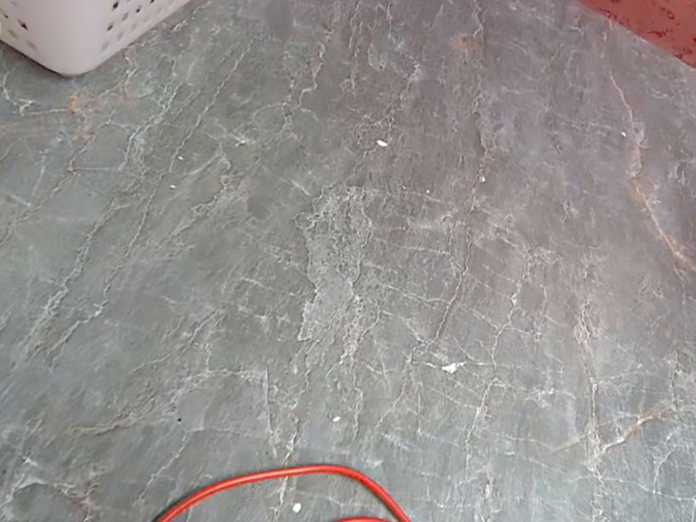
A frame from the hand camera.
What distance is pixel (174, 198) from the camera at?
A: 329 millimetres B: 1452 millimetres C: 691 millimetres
A
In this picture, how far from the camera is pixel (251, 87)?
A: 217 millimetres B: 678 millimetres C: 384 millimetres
C
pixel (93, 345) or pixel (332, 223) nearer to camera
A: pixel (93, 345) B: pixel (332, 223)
A
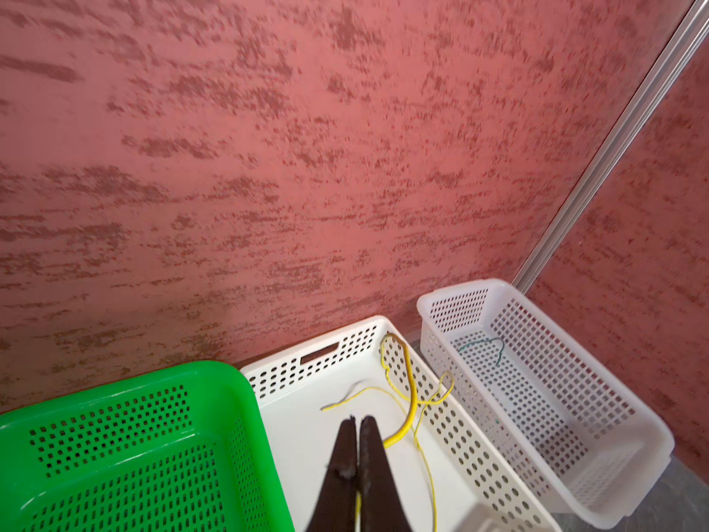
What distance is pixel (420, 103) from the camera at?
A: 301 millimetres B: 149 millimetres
A
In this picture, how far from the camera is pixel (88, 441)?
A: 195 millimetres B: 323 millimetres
B
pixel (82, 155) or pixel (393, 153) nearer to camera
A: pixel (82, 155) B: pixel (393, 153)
A
